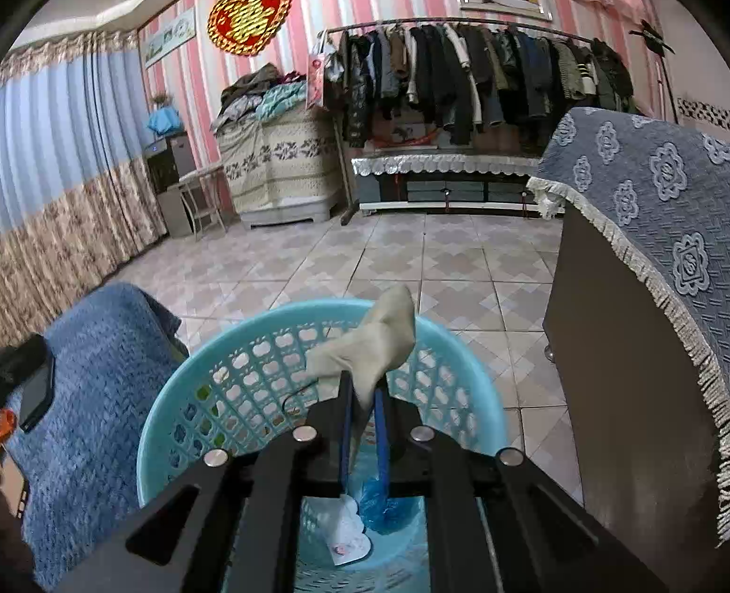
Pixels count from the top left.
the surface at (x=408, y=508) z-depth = 28 cm.
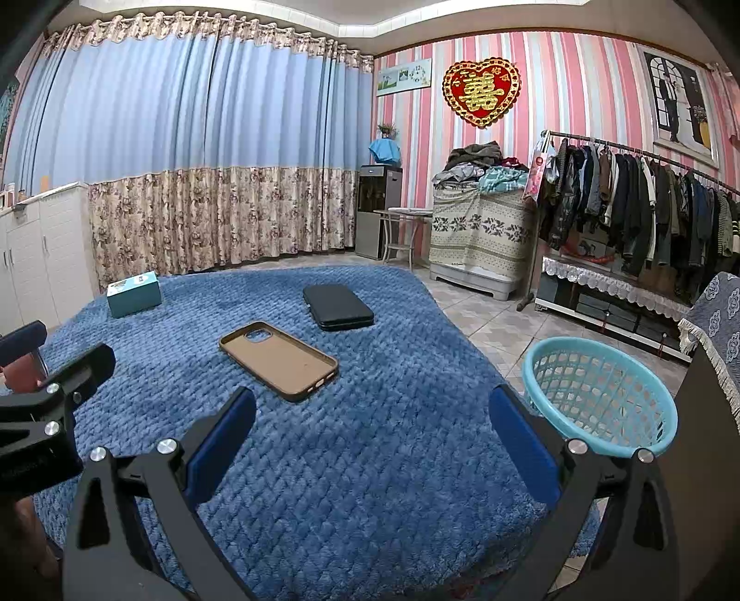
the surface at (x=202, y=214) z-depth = 210 cm.
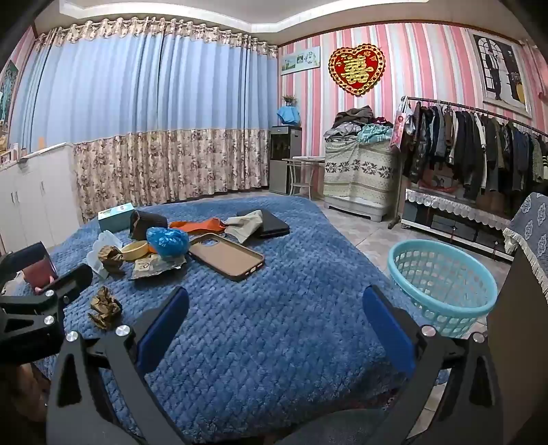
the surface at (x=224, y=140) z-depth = 277 cm.
